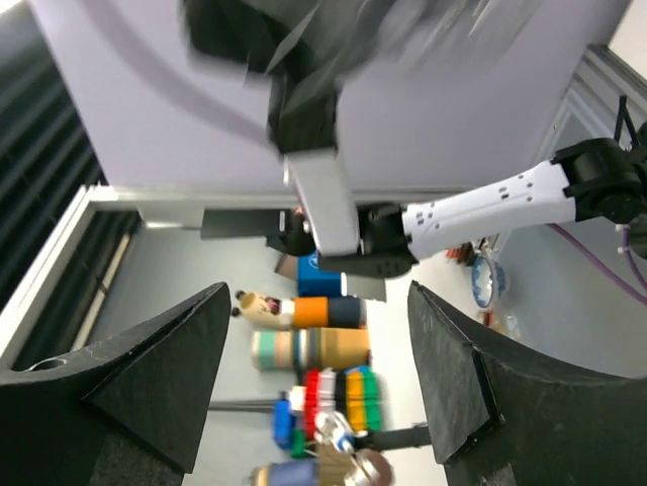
Report the depth value at pixel (283, 367). Answer in centimetres. Tell me briefly. In camera coordinates, pixel (283, 367) has a depth of 271 centimeters.
Report the depth value at pixel (368, 371). Answer in centimetres. Tell me briefly. In camera coordinates, pixel (368, 371) has a depth of 239 centimeters.
Report the depth value at pixel (181, 457). Answer in centimetres. Tell me briefly. In camera coordinates, pixel (181, 457) has a depth of 10 centimeters.
Report the depth value at pixel (197, 258). Answer in centimetres. Tell me briefly. In camera coordinates, pixel (197, 258) has a depth of 350 centimeters.
Report the depth value at pixel (631, 242). Answer in centimetres. Tell me briefly. In camera coordinates, pixel (631, 242) has a depth of 54 centimeters.
Report the depth value at pixel (571, 113). Answer in centimetres. Tell me briefly. In camera coordinates, pixel (571, 113) has a depth of 67 centimeters.
